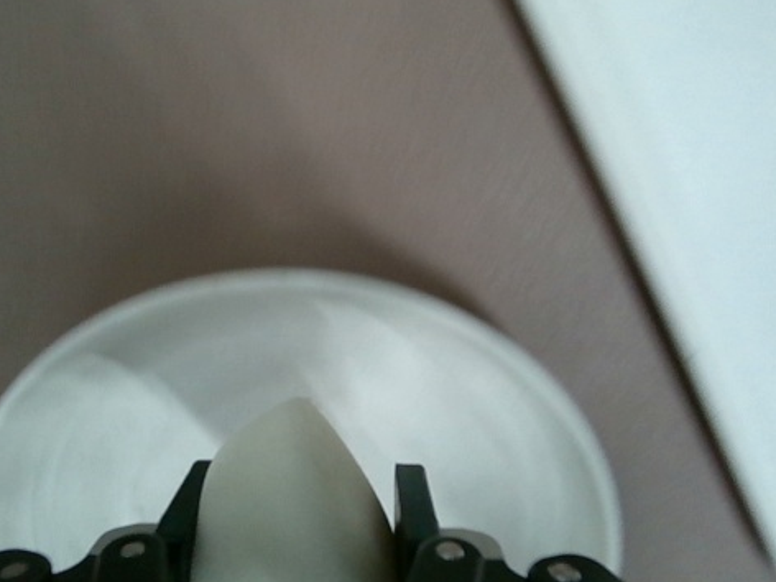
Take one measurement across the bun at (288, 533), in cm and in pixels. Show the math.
Physical span ≈ 3.9 cm
Edge pixels: (198, 533), (390, 533)
Span in pixels = 390 − 198 = 192 px
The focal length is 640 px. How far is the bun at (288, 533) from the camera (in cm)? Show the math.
Distance from the camera = focal length × physical span ÷ span in pixels = 640 × 3.9 ÷ 192 = 13.0 cm
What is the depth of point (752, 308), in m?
0.189
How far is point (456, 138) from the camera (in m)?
0.174
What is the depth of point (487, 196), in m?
0.179
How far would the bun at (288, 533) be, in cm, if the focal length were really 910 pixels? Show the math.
Distance from the camera = focal length × physical span ÷ span in pixels = 910 × 3.9 ÷ 192 = 18.5 cm
